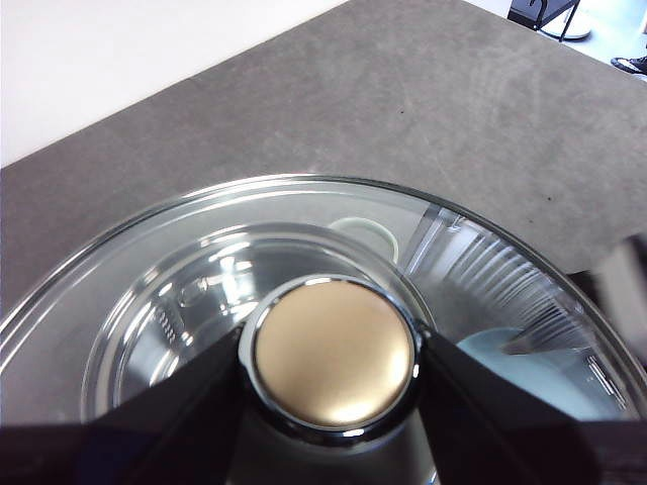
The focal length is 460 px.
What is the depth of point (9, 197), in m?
0.568
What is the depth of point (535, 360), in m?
0.160
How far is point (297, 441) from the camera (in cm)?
9.3
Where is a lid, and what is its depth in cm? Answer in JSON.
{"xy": [187, 272], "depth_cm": 17.3}
